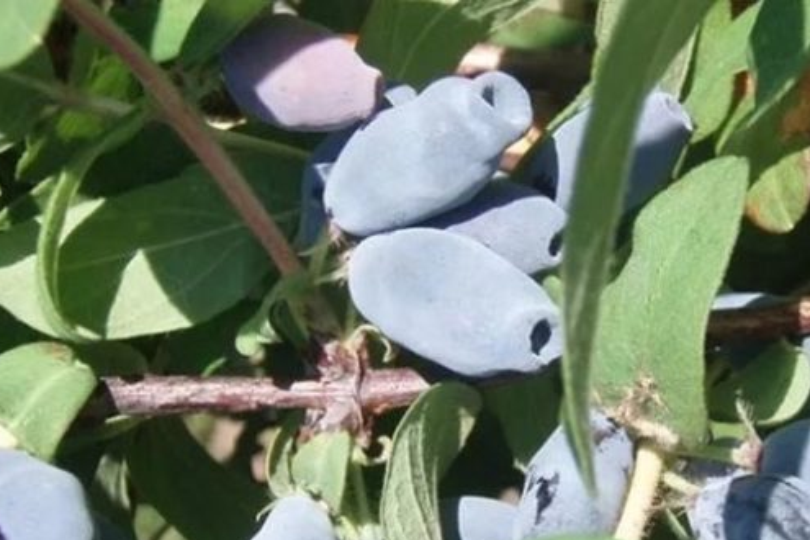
> I'd like the real length of the blue oval berry at <454, 303>, please.
(A) 19 millimetres (B) 9 millimetres
A
> will need to grip the blue oval berry at <454, 303>, how wide is it
(in millimeters)
11 millimetres
> Distance of the green leaf at <144, 256> from the lens?
(A) 142 millimetres (B) 289 millimetres
B
